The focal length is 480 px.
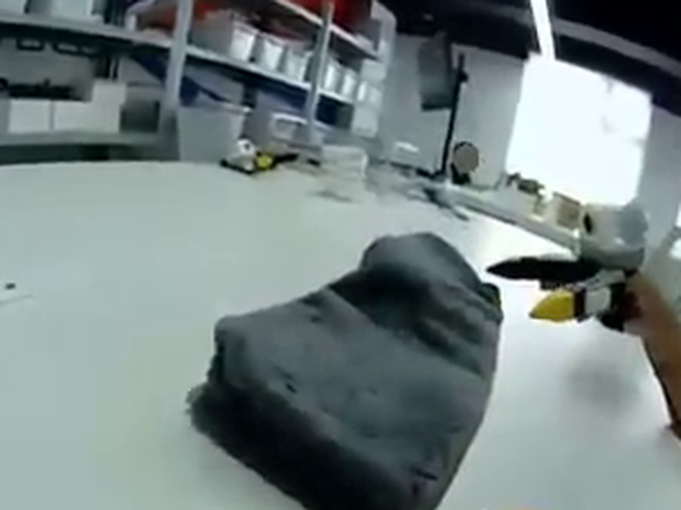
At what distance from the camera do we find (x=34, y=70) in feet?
7.29

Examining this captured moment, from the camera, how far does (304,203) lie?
1026mm

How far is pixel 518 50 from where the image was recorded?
546.1cm

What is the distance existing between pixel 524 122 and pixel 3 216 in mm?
6028

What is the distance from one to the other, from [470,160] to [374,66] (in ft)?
5.09

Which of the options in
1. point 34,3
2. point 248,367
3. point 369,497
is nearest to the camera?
point 369,497

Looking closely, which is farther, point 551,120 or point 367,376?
point 551,120

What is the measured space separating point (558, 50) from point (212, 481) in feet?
21.18

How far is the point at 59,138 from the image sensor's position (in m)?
2.03

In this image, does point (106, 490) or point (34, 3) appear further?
point (34, 3)

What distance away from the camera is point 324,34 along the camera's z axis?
361.0cm

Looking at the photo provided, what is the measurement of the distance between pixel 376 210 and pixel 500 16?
534.3 centimetres

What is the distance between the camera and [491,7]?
5.02 m

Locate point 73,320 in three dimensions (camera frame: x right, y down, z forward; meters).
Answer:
(-0.188, 0.044, 0.298)

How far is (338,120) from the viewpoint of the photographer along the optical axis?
205.88 inches

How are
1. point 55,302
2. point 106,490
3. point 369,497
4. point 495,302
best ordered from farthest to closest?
1. point 495,302
2. point 55,302
3. point 369,497
4. point 106,490

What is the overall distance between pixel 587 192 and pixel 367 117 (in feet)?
9.27

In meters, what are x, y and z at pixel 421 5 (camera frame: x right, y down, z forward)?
(1.225, -3.147, 5.484)

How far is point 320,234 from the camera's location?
0.77 metres

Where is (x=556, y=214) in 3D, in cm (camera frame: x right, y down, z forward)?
(181.5, -37.4, 367.9)

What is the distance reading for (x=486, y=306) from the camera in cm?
47.0

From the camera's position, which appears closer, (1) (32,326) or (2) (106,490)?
(2) (106,490)

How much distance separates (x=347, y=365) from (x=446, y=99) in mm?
2269
